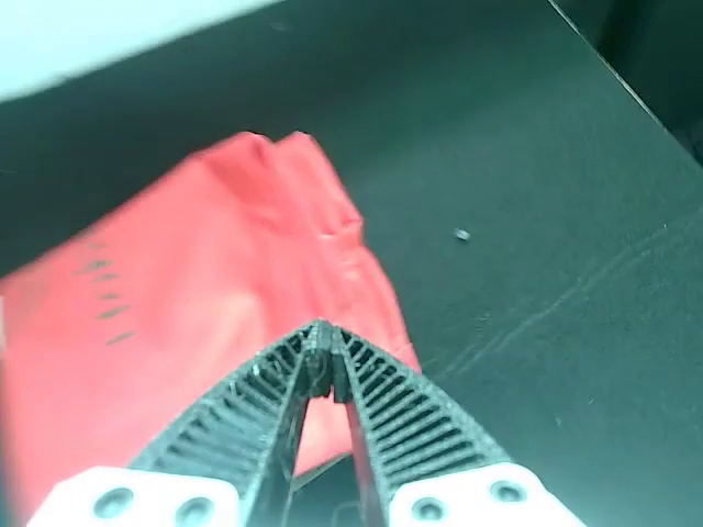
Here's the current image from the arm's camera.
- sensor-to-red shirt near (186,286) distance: 9.4 in
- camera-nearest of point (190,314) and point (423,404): Point (423,404)
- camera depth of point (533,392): 11.4 in
